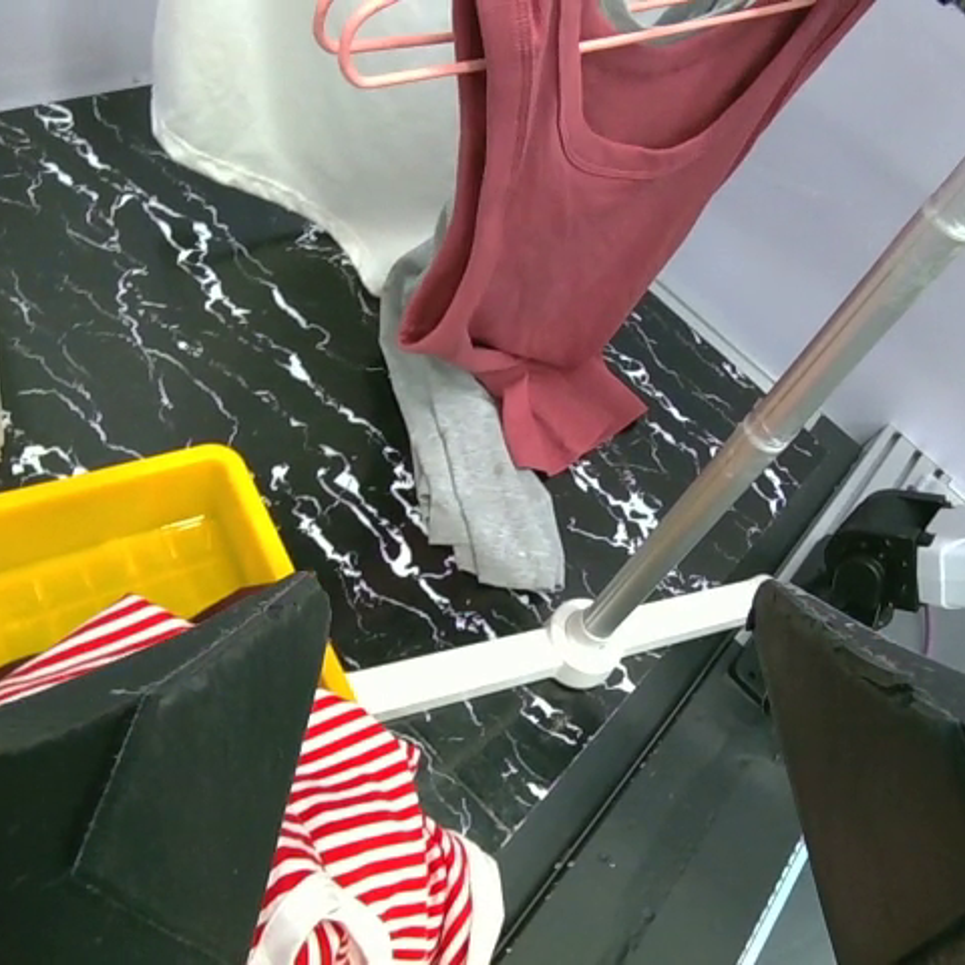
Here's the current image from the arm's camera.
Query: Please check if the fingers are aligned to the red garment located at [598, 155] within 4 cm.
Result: no
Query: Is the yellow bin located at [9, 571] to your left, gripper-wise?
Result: yes
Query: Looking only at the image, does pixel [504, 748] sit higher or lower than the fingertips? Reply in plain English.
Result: Pixel [504, 748] is lower in the image.
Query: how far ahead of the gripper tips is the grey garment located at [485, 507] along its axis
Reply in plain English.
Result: Approximately 29.0 cm.
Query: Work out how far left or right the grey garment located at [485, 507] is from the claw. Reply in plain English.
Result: My estimate is 5.1 cm left.
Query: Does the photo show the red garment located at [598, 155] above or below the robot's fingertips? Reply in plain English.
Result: The red garment located at [598, 155] appears above the robot's fingertips in the photo.
